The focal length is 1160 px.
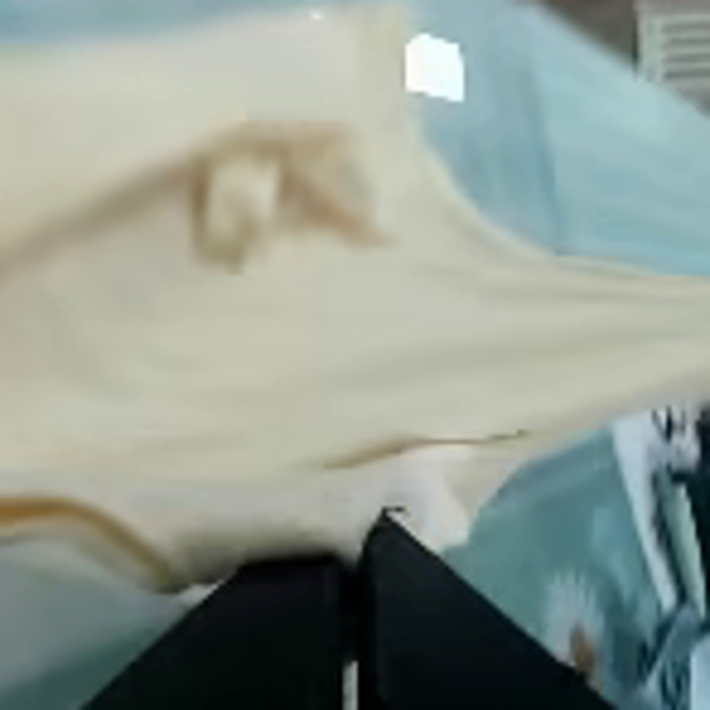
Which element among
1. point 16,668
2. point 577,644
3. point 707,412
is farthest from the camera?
point 707,412

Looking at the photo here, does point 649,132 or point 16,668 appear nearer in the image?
point 16,668

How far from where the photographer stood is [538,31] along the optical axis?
1044mm

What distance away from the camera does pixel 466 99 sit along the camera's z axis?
2.811 ft

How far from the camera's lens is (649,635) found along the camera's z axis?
0.903 meters

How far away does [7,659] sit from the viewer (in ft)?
1.338

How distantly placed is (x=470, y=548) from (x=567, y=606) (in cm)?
13.2

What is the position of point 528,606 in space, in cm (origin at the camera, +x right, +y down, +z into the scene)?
(11.6, 16.7, 76.9)

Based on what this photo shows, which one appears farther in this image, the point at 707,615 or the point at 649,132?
the point at 649,132

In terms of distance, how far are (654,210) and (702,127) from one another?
365mm

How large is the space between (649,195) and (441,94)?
0.486m

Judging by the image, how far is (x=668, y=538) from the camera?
1.008m

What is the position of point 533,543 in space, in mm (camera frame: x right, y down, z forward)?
(124, 131, 804)

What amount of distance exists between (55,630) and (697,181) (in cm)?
118.6

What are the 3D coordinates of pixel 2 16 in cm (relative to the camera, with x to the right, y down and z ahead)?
(-14.0, -13.4, 46.3)

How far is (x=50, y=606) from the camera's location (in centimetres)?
43.0

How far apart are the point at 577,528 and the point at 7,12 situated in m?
0.577

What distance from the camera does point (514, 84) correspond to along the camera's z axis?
37.60 inches

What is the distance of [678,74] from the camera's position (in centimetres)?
456.7

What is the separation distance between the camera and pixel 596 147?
1110mm

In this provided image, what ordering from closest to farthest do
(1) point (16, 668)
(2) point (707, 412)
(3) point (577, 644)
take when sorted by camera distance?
(1) point (16, 668)
(3) point (577, 644)
(2) point (707, 412)

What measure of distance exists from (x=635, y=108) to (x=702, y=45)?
11.795 ft
